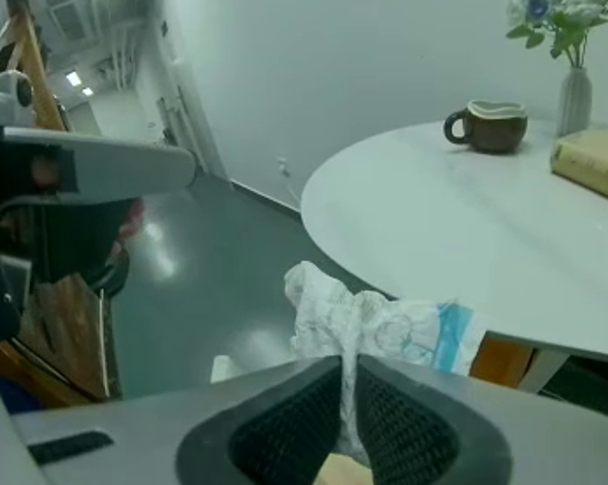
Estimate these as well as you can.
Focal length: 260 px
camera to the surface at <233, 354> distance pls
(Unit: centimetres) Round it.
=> 113 cm
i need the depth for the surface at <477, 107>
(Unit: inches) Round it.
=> 12 in
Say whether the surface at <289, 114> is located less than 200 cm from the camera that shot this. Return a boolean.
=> true
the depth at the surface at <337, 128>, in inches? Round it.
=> 40 in
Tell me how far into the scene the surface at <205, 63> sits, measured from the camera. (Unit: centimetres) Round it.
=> 179 cm
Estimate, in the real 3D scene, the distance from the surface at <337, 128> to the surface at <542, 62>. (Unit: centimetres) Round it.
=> 77 cm
